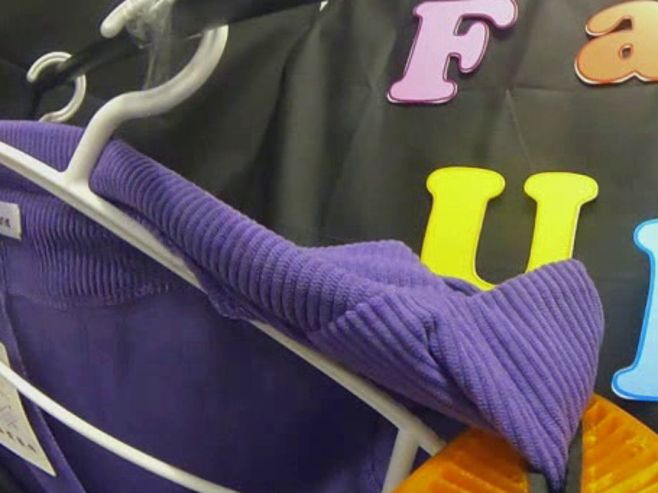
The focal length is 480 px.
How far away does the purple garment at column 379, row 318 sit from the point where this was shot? 11.8 centimetres
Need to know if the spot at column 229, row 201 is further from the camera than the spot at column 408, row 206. yes
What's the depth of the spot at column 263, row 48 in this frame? 121.8 centimetres
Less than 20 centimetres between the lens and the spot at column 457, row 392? yes
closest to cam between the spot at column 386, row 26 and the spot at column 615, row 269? the spot at column 615, row 269
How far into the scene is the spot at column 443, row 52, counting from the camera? 91.2 centimetres
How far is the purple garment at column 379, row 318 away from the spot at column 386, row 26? 110.6 centimetres
